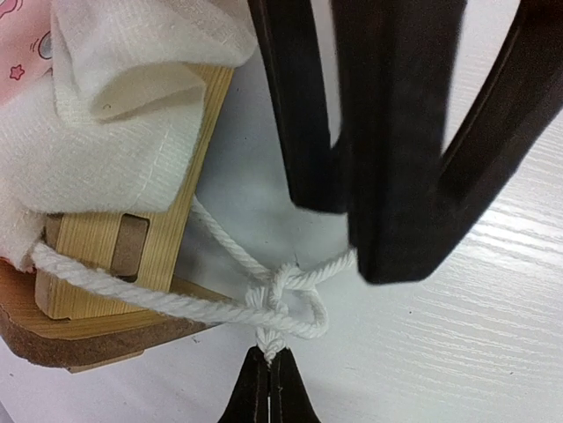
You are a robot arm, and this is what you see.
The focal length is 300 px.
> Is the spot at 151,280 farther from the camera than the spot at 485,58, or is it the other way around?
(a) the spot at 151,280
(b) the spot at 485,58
b
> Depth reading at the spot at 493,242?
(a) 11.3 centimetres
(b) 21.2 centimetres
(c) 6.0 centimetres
a
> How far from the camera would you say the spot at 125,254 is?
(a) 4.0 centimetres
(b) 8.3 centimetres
b
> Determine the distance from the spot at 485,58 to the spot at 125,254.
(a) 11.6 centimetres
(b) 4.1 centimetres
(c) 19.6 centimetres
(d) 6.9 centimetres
c
